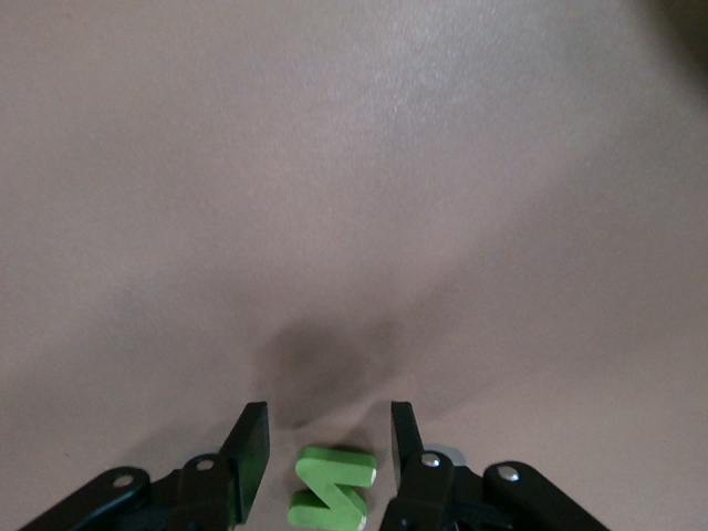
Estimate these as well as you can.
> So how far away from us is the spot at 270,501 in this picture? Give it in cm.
17.4 cm
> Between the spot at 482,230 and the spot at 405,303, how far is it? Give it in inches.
1.6 in
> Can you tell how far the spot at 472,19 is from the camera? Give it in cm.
15.2 cm
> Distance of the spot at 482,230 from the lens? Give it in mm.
162 mm
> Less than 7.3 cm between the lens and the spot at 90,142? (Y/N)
N
